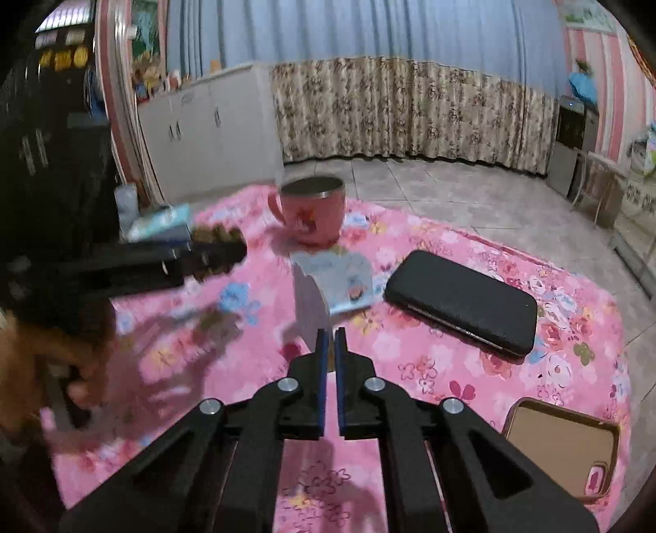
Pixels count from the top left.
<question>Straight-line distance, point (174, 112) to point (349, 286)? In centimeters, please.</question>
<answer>Around 186.8 cm, point to point.</answer>
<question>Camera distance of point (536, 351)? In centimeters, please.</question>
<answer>16.7 cm or so.</answer>
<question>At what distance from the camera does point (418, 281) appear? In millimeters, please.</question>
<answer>Approximately 235 mm.</answer>
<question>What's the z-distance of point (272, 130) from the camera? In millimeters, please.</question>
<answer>Around 1604 mm.</answer>
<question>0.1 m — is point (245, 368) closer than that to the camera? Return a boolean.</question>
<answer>False</answer>
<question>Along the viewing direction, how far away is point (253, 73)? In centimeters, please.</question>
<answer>That's 116.4 cm.</answer>
